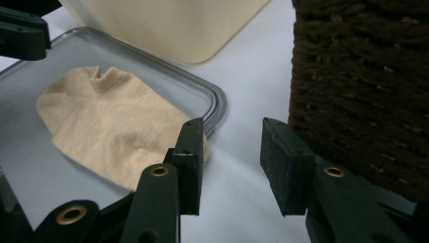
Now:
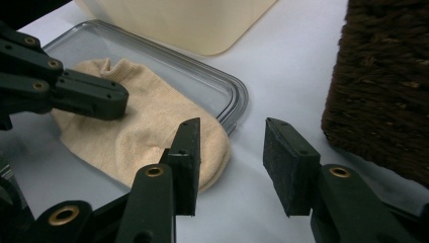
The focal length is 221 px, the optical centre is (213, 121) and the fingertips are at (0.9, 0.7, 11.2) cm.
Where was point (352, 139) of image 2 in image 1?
[312, 141]
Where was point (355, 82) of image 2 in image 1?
[308, 93]
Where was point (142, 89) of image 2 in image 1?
[129, 96]
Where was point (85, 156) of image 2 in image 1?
[76, 156]
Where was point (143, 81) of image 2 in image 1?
[130, 88]
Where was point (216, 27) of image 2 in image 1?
[198, 38]
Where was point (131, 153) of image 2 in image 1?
[119, 154]
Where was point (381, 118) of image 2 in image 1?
[331, 123]
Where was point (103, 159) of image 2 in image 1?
[93, 159]
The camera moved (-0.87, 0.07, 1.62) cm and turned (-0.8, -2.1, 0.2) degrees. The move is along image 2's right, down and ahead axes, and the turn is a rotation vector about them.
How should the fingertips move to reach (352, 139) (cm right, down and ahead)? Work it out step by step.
Match in image 1: (312, 141)
Lens distortion: small
With the camera's turn undone = (312, 141) rotated by (0.8, 2.1, -0.2) degrees = (322, 138)
Disparity in x = 322 - 352 = -30 px
Pixels from centre = 322 - 213 = 109 px
Depth = (focal length · move right - pixels from centre · move ahead) / disparity = (221 · (-0.87) - 109 · 1.62) / (-30) = (-192.27 - 176.58) / (-30) = -368.85 / (-30) = 12.3 cm
Right of the camera = (x - centre x) · depth / focal length = (352 - 213) · 12.3 / 221 = 7.7 cm
Down from the camera = (y - centre y) · depth / focal length = (139 - 121) · 12.3 / 221 = 1.0 cm
Offset = (right, down, depth) - fingertips = (7.7, 1.0, 12.3) - (0.9, 0.7, 11.2) = (6.8, 0.3, 1.1) cm
If I closed now, would that point be between the fingertips? no
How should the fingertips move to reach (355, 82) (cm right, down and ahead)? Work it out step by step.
Match in image 1: (308, 93)
Lens distortion: small
With the camera's turn undone = (308, 93) rotated by (0.8, 2.1, -0.2) degrees = (318, 89)
Disparity in x = 318 - 355 = -37 px
Pixels from centre = 318 - 213 = 105 px
Depth = (focal length · move right - pixels from centre · move ahead) / disparity = (221 · (-0.87) - 105 · 1.62) / (-37) = (-192.27 - 170.1) / (-37) = -362.37 / (-37) = 9.8 cm
Right of the camera = (x - centre x) · depth / focal length = (355 - 213) · 9.8 / 221 = 6.3 cm
Down from the camera = (y - centre y) · depth / focal length = (82 - 121) · 9.8 / 221 = -1.7 cm
Offset = (right, down, depth) - fingertips = (6.3, -1.7, 9.8) - (0.9, 0.7, 11.2) = (5.4, -2.4, -1.4) cm
If I closed now, would that point be between the fingertips? no
